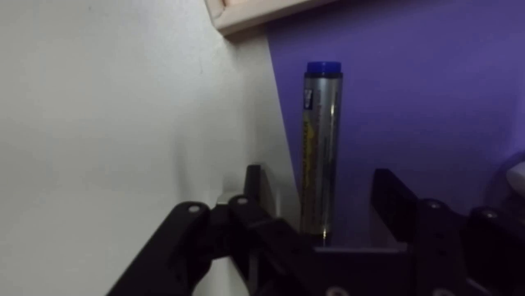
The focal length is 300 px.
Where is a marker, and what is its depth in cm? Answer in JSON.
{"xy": [322, 156], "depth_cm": 15.0}
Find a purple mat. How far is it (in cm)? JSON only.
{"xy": [410, 90], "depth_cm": 16.3}
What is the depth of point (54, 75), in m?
0.160
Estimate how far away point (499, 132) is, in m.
0.167
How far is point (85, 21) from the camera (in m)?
0.154
